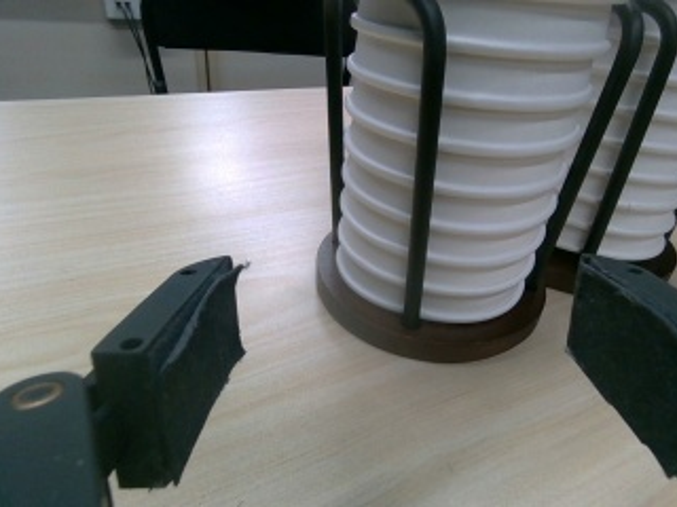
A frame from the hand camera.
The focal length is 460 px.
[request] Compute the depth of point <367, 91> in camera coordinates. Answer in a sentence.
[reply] It's about 154 millimeters away.
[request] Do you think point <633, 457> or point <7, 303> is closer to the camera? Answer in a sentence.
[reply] Point <633, 457> is nearer the lens.
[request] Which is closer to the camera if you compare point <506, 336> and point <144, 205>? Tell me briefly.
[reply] Point <506, 336>, I think.
